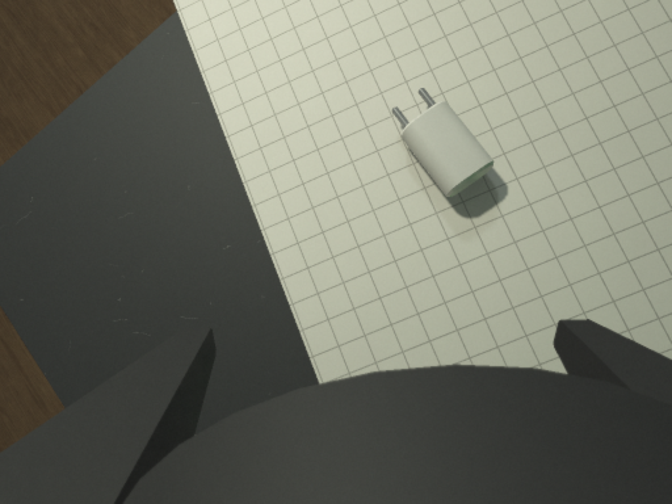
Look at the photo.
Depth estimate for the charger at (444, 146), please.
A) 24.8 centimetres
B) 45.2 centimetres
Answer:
A
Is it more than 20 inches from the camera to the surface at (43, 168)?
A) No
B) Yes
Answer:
A
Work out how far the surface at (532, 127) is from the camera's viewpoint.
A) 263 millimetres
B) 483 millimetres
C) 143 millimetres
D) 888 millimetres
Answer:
A
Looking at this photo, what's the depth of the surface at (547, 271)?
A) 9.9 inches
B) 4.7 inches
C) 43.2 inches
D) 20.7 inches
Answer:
A
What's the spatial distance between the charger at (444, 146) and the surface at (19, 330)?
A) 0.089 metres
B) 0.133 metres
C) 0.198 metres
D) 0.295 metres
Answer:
D
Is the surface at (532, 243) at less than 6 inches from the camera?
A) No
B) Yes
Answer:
A
